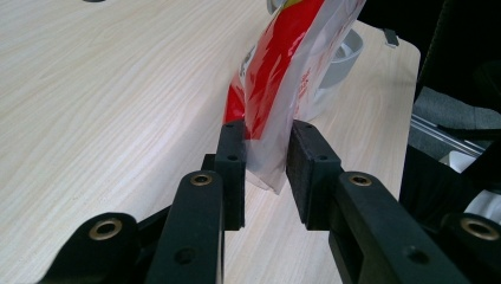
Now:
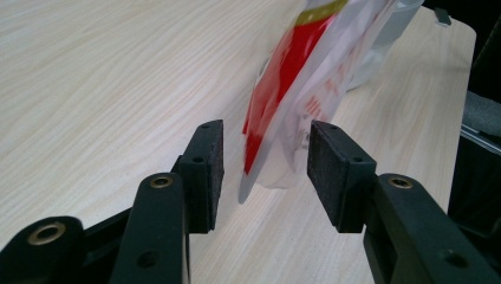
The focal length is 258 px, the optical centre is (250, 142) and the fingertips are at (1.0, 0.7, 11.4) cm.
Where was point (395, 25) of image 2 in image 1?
[338, 71]
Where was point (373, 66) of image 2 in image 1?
[327, 99]
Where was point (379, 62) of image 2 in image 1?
[332, 95]
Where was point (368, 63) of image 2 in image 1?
[321, 98]
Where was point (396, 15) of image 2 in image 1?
[339, 64]
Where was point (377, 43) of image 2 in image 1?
[326, 84]
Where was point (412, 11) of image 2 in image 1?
[354, 58]
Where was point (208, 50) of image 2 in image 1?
[170, 89]
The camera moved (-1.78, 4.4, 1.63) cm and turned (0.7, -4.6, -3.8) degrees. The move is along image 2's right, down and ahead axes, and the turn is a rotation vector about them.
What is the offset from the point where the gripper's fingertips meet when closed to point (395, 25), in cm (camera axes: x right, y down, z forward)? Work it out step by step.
Match in image 1: (338, 71)
Lens distortion: small
Corrected for the turn = (338, 71) rotated by (-0.7, 4.6, 3.8) degrees = (366, 79)
Disparity in y = 79 − 25 = 54 px
Pixels from centre = 79 − 142 = -63 px
Depth = (focal length × move down − pixels from centre × move ahead) / disparity = (258 × 4.4 − (-63) × 1.63) / 54 = (1135.2 − (-102.69)) / 54 = 1237.89 / 54 = 22.9 cm
Right of the camera ≈ 13.0 cm
Down from the camera ≈ -10.5 cm
From the fingertips = (right, down, depth) − fingertips = (13.0, -10.5, 22.9) − (1.0, 0.7, 11.4) = (12.0, -11.2, 11.5) cm
Between the fingers? no
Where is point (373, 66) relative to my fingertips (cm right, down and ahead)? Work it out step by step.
Match in image 1: (327, 99)
Lens distortion: small
Corrected for the turn = (327, 99) rotated by (-0.7, 4.6, 3.8) degrees = (353, 107)
Disparity in y = 107 − 66 = 41 px
Pixels from centre = 107 − 142 = -35 px
Depth = (focal length × move down − pixels from centre × move ahead) / disparity = (258 × 4.4 − (-35) × 1.63) / 41 = (1135.2 − (-57.05)) / 41 = 1192.25 / 41 = 29.1 cm
Right of the camera ≈ 14.1 cm
Down from the camera ≈ -8.5 cm
From the fingertips = (right, down, depth) − fingertips = (14.1, -8.5, 29.1) − (1.0, 0.7, 11.4) = (13.1, -9.2, 17.7) cm
Between the fingers? no
